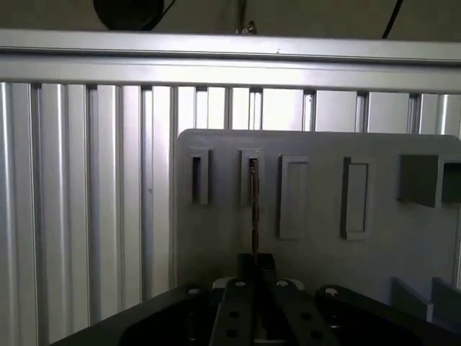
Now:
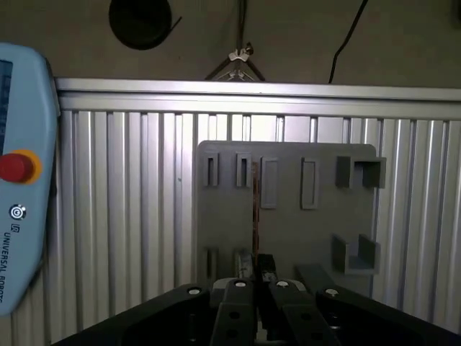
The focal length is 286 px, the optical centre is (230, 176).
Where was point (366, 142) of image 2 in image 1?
[444, 132]
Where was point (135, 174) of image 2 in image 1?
[78, 183]
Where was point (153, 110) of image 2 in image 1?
[105, 81]
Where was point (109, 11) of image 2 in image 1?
out of view
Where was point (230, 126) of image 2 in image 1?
[229, 106]
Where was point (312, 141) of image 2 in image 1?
[358, 131]
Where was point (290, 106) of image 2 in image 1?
[326, 75]
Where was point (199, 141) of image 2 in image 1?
[180, 130]
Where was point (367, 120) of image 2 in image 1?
[447, 97]
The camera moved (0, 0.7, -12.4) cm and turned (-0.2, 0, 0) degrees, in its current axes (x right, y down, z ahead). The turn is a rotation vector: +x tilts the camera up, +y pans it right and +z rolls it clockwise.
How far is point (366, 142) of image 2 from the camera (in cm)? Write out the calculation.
Match in image 1: (444, 132)
Lens distortion: small
With the camera's turn undone = (444, 132) rotated by (0.2, 0, 0) degrees = (444, 131)
Disparity in x = 444 - 366 = 78 px
Pixels from centre = 444 - 230 = 214 px
Depth = (focal length × move right - pixels from centre × move ahead) / disparity = (286 × 0 - 214 × (-12.4)) / 78 = (0 - (-2653.6)) / 78 = 2653.6 / 78 = 34.0 cm
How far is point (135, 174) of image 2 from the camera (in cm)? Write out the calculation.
Match in image 1: (78, 183)
Lens distortion: small
With the camera's turn undone = (78, 183) rotated by (0.2, 0, 0) degrees = (78, 182)
Disparity in x = 78 - 135 = -57 px
Pixels from centre = 78 - 230 = -152 px
Depth = (focal length × move right - pixels from centre × move ahead) / disparity = (286 × 0 - (-152) × (-12.4)) / (-57) = (0 - 1884.8) / (-57) = -1884.8 / (-57) = 33.1 cm
